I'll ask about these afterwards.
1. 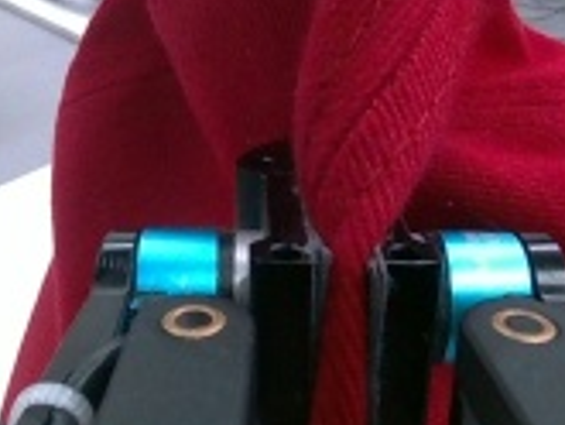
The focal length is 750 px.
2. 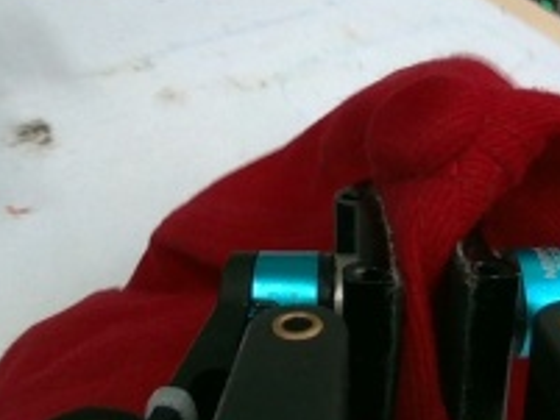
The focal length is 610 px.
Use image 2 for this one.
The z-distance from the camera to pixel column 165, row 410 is 0.062 meters.
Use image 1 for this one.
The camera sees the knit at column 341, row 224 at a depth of 0.089 meters.
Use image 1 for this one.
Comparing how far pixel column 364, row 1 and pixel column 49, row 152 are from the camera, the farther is pixel column 49, row 152.
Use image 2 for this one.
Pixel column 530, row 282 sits 0.079 meters from the camera.
